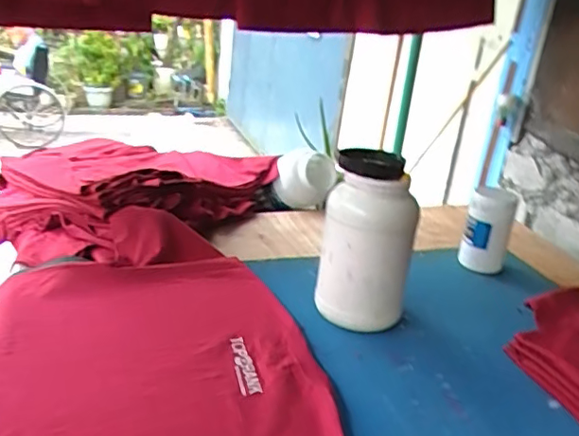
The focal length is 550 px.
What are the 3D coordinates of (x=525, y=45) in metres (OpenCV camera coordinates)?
(0.714, -0.519, 1.655)

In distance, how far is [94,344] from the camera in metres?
0.82

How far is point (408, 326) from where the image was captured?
92.6cm

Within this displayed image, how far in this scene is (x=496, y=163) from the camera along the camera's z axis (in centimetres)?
180.6

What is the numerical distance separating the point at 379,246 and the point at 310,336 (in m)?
0.18

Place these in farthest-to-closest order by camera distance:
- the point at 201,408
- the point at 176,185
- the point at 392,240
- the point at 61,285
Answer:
1. the point at 176,185
2. the point at 61,285
3. the point at 392,240
4. the point at 201,408

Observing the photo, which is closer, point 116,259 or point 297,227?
point 116,259

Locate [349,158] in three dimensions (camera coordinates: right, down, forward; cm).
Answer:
(10.4, -10.2, 94.9)

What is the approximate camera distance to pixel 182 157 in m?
1.57

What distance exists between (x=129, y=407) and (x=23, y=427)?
12.2cm

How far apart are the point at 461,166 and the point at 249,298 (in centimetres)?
140.9

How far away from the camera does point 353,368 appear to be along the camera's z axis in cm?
79.3

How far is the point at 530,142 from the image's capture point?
5.351 feet

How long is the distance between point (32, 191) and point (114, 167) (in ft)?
0.85

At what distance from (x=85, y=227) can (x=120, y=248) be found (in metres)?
0.12

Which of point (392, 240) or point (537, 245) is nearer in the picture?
point (392, 240)

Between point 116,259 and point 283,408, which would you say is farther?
point 116,259

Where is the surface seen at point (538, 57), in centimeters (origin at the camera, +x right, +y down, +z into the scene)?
(74.0, -47.6, 162.5)

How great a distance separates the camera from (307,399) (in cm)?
73.2

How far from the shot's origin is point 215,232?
1244 mm

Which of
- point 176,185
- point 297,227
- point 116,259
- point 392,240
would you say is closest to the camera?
point 392,240

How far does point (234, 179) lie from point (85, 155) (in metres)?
0.40

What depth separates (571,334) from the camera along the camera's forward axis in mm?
890
